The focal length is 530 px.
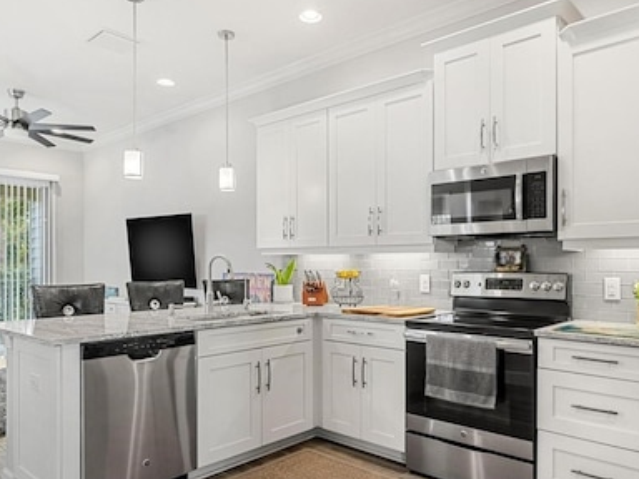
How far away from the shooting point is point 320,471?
3.20 m

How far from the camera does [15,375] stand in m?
2.86

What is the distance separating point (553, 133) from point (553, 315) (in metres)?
1.05

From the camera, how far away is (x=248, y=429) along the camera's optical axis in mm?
3300

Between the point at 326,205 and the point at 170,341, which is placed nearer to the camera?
the point at 170,341

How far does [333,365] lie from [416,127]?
5.65 ft

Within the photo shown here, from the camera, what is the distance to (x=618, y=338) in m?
2.42

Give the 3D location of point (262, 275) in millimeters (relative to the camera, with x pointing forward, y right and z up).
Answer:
(4976, -534, -336)

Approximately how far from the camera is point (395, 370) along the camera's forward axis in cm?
330

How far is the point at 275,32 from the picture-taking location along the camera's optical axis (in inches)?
163

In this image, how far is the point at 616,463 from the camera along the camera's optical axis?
2414 mm

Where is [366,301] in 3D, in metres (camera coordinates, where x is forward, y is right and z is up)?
(4.21, 0.38, -0.50)

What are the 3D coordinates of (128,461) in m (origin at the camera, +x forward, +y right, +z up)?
(2.74, -0.98, -1.15)

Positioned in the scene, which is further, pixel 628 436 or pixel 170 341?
pixel 170 341

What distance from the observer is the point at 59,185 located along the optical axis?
25.2ft

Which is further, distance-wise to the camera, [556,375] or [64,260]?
[64,260]

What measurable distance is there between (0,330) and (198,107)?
141 inches

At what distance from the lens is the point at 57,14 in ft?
12.5

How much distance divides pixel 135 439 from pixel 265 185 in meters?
2.45

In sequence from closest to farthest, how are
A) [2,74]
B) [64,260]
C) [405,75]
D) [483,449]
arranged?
[483,449] < [405,75] < [2,74] < [64,260]

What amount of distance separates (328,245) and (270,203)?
0.77 meters

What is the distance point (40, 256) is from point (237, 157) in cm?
395

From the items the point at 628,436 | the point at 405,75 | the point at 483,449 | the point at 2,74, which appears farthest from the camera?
the point at 2,74
